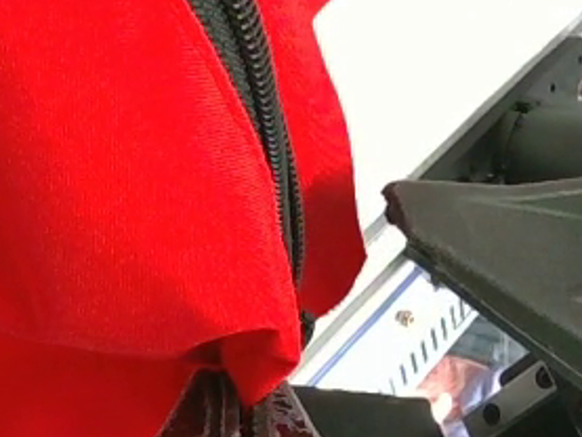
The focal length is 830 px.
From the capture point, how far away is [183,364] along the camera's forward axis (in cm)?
13.6

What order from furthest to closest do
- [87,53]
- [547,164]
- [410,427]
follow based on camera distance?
[547,164], [410,427], [87,53]

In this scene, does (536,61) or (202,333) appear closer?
(202,333)

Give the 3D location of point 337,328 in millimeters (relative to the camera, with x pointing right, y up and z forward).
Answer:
(23, -56, 412)

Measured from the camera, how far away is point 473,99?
18.58 inches

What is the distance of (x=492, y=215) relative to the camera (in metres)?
0.145

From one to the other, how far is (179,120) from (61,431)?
3.07 inches

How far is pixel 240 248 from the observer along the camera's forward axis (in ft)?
0.373

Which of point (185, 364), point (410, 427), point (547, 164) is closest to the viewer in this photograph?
point (185, 364)

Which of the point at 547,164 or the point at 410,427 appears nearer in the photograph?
the point at 410,427

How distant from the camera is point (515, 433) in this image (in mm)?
216

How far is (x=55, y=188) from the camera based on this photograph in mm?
107

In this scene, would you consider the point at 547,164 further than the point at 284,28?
Yes

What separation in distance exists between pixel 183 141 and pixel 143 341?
29 mm

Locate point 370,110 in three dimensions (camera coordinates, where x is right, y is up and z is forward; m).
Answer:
(0.038, 0.051, 0.403)

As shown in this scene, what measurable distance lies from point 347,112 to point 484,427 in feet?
0.656

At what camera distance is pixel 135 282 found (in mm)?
112

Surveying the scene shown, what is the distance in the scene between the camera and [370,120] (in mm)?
404

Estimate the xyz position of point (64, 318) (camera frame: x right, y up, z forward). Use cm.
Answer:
(-3.2, -1.4, 11.5)

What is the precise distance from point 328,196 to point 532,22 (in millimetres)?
398

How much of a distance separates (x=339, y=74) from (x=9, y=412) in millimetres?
256

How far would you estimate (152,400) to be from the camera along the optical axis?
147 mm

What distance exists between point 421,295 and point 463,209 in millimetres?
326
